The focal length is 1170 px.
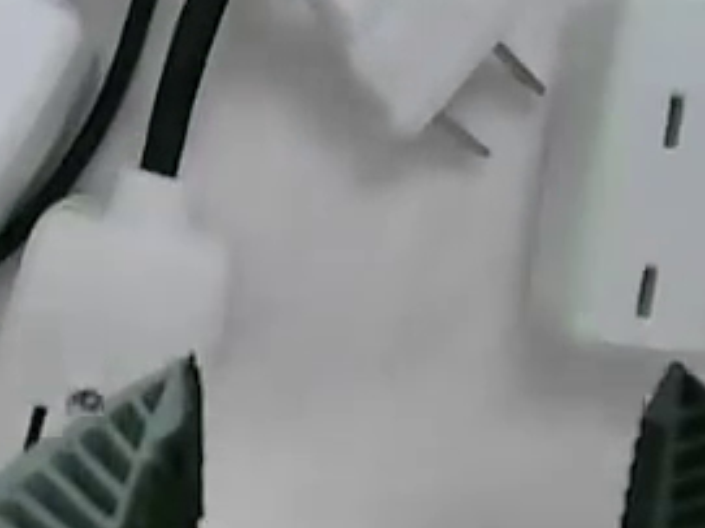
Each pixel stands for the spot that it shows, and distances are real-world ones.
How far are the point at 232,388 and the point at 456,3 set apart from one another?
6.8cm

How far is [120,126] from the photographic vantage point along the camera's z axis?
0.172m

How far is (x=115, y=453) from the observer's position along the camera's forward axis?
0.363ft

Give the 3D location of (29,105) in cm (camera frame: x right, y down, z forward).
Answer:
(-4.1, -2.0, 14.7)

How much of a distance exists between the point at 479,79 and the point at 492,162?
0.012m

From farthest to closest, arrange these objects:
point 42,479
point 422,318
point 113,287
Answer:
point 422,318
point 113,287
point 42,479

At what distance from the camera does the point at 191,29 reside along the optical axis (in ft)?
0.516

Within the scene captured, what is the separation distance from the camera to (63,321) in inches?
6.19

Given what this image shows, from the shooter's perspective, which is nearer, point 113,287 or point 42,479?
point 42,479

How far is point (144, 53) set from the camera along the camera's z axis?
0.557 feet

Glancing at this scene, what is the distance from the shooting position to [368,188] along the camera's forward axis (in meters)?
0.175

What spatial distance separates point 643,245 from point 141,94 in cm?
7.6

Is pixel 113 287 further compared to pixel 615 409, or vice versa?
pixel 615 409

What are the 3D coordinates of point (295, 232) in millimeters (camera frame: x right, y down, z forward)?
(-9, -5, 177)

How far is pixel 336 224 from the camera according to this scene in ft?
0.579

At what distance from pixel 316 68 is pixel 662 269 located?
5.7cm

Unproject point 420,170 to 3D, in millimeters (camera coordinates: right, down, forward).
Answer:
(10, -14, 175)

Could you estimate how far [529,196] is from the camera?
17.6 cm

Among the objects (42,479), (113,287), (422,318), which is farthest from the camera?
(422,318)

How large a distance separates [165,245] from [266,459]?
1.74 inches

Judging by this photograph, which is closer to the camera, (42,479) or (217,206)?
(42,479)

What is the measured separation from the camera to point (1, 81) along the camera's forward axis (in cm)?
14.4
